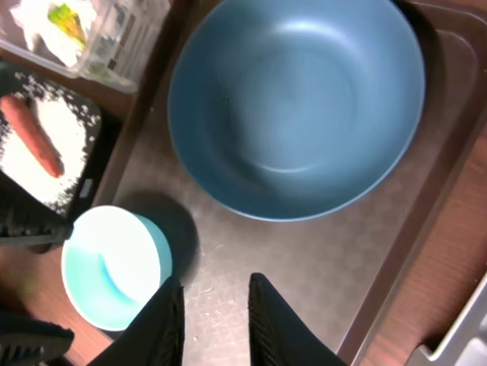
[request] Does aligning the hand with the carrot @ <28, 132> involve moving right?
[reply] No
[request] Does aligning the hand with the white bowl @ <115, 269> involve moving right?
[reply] No
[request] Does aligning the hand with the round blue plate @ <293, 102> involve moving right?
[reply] Yes
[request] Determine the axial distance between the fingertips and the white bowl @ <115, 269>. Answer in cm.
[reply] Approx. 22.4 cm
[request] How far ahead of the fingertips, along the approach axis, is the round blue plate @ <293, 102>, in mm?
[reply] Approx. 235 mm
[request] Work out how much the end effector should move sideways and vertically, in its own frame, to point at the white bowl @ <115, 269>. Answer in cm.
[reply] 10.6 cm to the left; 17.4 cm down
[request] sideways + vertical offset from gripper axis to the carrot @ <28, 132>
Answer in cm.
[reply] 22.5 cm to the left; 4.3 cm down
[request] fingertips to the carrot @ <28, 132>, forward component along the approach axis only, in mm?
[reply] Approx. 322 mm
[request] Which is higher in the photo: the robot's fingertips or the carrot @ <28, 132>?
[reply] The carrot @ <28, 132>
